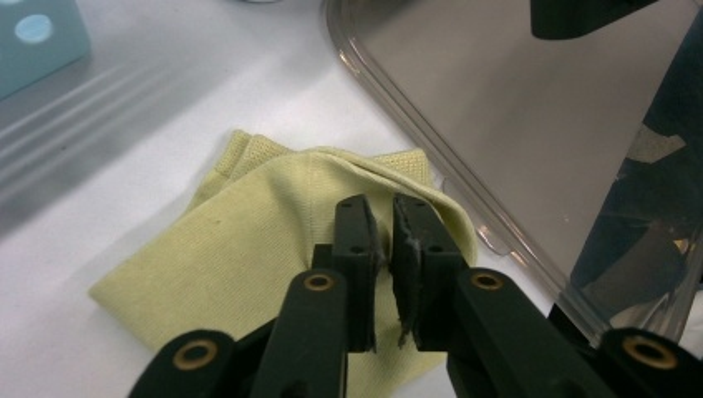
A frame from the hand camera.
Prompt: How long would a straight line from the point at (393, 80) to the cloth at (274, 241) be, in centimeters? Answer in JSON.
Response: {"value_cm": 10.0}

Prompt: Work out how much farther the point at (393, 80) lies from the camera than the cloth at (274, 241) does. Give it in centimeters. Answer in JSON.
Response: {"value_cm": 6.5}

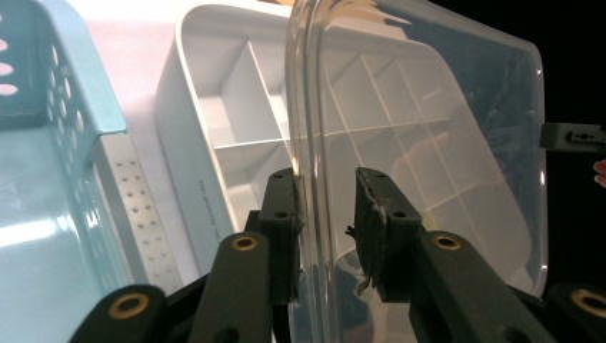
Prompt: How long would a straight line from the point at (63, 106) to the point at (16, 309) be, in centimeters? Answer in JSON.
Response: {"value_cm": 9.5}

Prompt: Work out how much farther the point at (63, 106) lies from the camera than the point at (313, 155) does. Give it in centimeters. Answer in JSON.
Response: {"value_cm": 3.1}

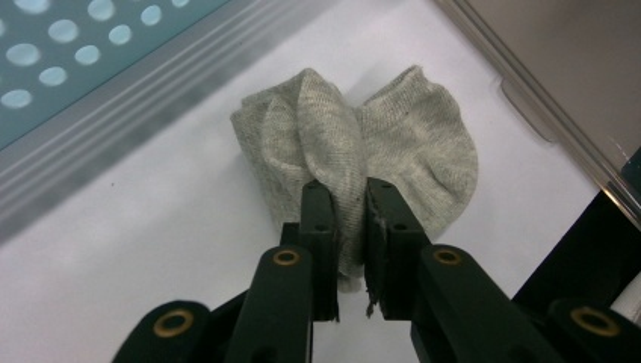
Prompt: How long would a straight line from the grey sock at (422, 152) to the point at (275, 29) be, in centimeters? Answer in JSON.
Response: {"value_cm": 9.6}

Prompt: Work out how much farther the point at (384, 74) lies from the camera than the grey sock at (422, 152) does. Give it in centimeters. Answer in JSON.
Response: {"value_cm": 2.3}

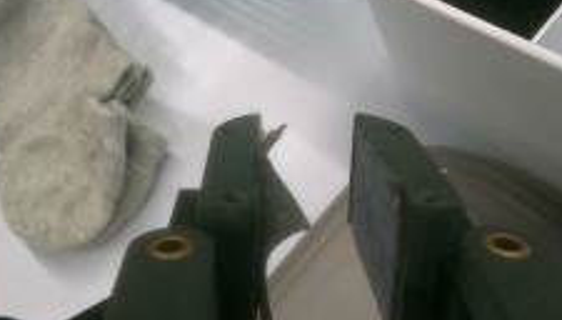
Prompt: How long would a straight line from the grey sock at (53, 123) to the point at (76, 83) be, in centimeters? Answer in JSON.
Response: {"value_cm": 2.0}

